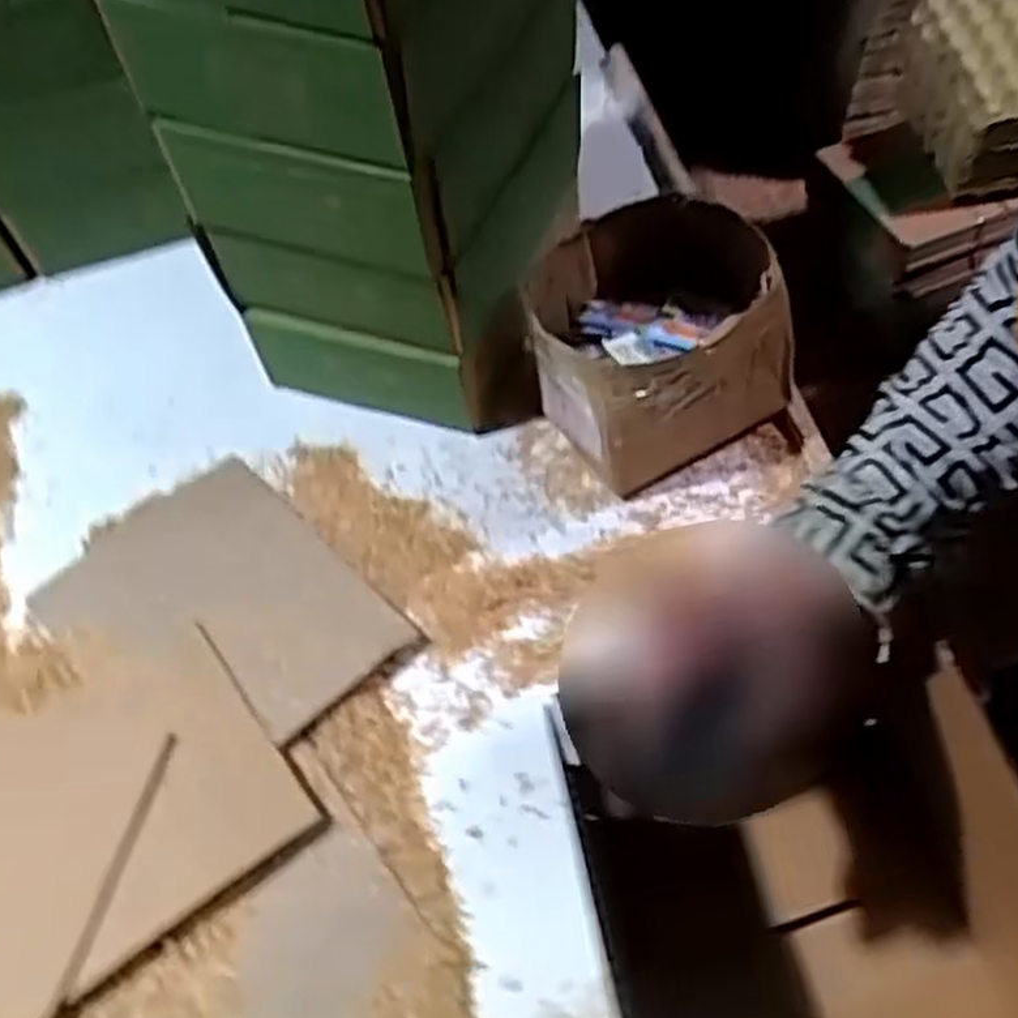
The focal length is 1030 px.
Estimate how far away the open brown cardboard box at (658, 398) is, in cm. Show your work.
Edges: (631, 204), (629, 498)
Physical span: about 22.9 cm
Apparent span = sqrt((631 - 629)^2 + (498 - 204)^2) = 294 px
Distance from the camera = focal length * physical span / apparent span = 1030 * 22.9 / 294 = 80.2 cm
